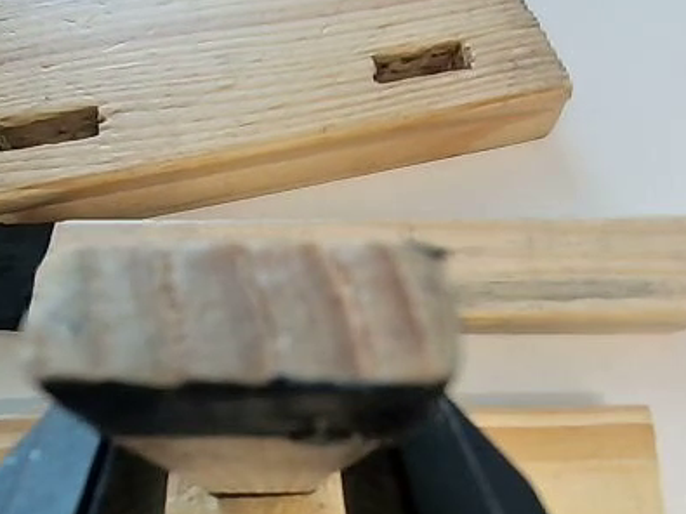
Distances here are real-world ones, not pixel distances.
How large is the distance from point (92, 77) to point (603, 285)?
0.551ft

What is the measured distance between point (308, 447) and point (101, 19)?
17.5cm

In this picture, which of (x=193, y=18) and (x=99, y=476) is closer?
(x=99, y=476)

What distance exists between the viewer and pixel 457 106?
18.1cm

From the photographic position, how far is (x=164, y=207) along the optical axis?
16.8 centimetres

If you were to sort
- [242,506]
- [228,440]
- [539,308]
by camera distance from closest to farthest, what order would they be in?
[228,440] < [242,506] < [539,308]

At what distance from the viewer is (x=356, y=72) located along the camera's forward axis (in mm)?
180

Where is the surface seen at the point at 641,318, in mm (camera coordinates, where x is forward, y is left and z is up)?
(165, -85, -18)

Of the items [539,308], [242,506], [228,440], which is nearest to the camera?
[228,440]

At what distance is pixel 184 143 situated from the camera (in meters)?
0.16

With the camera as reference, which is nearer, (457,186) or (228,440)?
(228,440)

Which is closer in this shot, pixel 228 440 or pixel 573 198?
pixel 228 440

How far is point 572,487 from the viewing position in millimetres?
135

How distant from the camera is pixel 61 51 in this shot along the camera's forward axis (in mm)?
169

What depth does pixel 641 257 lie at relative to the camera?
0.559 ft

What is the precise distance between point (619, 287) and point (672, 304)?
15 mm

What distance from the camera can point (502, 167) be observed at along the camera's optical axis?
0.20 metres

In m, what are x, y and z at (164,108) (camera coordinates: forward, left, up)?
(0.163, 0.056, 0.046)

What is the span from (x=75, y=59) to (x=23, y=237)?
0.06 metres

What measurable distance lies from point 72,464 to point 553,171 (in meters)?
0.19

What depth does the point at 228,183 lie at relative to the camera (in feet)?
0.56

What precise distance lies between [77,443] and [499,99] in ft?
0.55

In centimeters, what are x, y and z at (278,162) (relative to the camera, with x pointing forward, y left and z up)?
(17.0, 2.1, 3.0)
